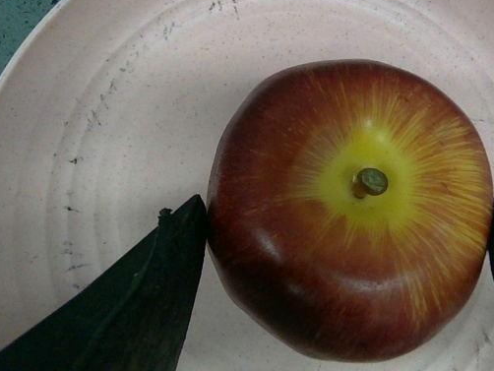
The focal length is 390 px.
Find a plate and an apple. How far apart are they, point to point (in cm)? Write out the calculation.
Plate: at (115, 99), depth ≈ 15.5 cm
Apple: at (349, 196), depth ≈ 8.6 cm
Difference across the image ≈ 8.9 cm
Depth difference = 15.5 - 8.6 = 6.9 cm
Total distance = √(difference across the image² + depth difference²) = √(8.9² + 6.9²) = 11.3 cm
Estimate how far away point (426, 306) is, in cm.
8.3
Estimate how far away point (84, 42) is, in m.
0.148
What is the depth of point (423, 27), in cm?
17.6
